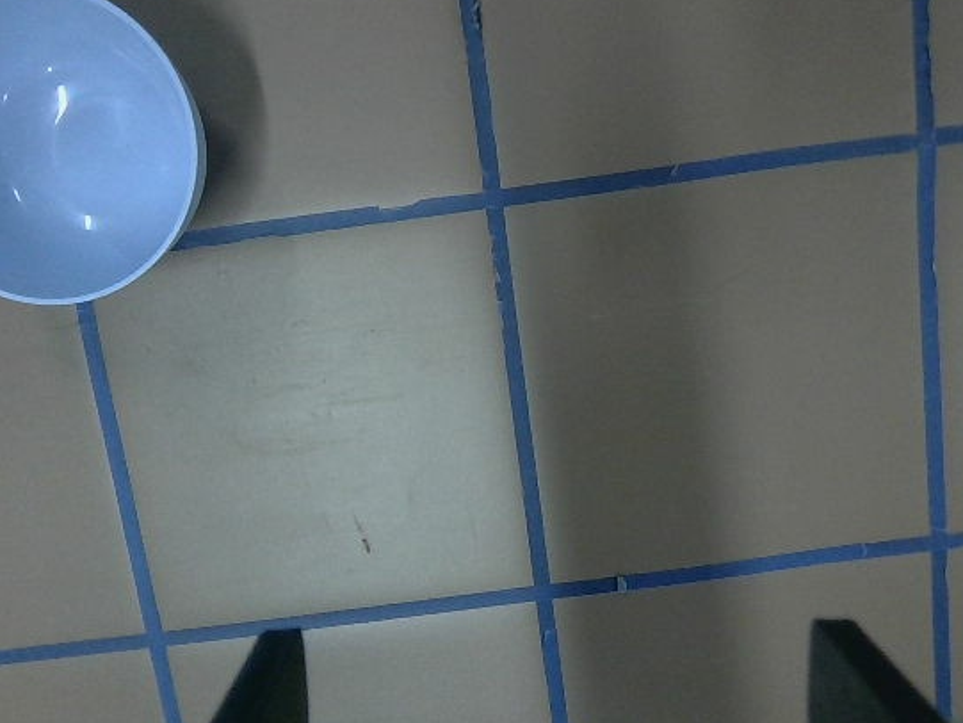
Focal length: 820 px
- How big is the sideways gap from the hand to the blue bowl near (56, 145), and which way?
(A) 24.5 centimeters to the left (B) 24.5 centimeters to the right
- A
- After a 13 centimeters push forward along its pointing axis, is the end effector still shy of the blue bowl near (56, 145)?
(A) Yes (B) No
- A
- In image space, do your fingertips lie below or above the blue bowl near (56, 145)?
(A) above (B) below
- B
